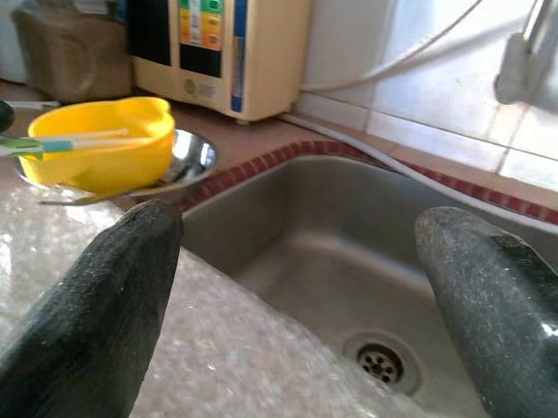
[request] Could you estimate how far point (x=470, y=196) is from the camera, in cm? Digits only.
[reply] 42.7
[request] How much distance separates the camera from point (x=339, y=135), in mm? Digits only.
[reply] 502
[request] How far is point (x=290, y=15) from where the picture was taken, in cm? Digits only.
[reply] 46.3
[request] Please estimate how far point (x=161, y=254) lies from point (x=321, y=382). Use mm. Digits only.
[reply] 106
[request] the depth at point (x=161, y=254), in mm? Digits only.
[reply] 82
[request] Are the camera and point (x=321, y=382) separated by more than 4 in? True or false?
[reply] True.
